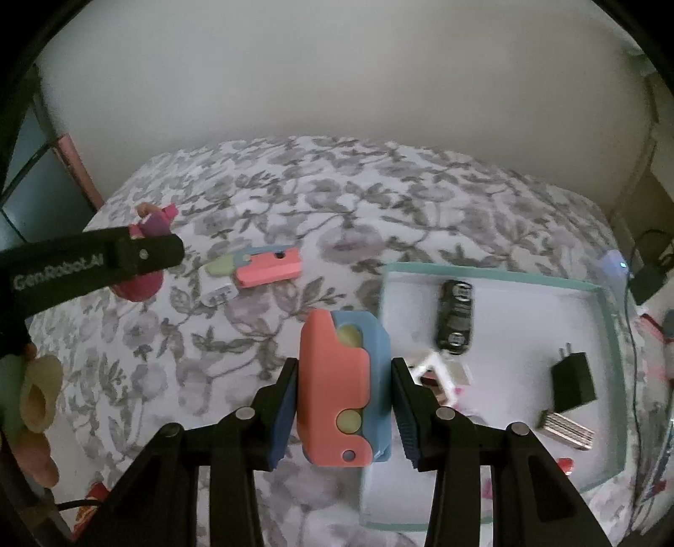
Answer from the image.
> Which has more distance from the camera: the spot at (429, 271) or the spot at (160, 228)?
A: the spot at (429, 271) B: the spot at (160, 228)
A: the spot at (429, 271)
> the depth at the spot at (206, 419)?
A: 371 mm B: 205 mm C: 673 mm
B: 205 mm
> Can you estimate how far the spot at (429, 271) is from the spot at (160, 228)?
A: 393 mm B: 671 mm C: 1145 mm D: 230 mm
D: 230 mm
> Need to know how much deeper the spot at (558, 306) is than the spot at (327, 384).
A: 56 mm B: 123 mm C: 270 mm
B: 123 mm
> Along the viewing direction, how far away is the spot at (341, 296)?
A: 264 mm B: 574 mm
A: 264 mm
> Tell me how far it is between the spot at (206, 419) and the spot at (341, 296).
A: 186 mm B: 346 mm C: 100 mm
A: 186 mm
> Let me know the depth of the spot at (502, 364).
A: 388 mm B: 109 mm C: 206 mm
C: 206 mm
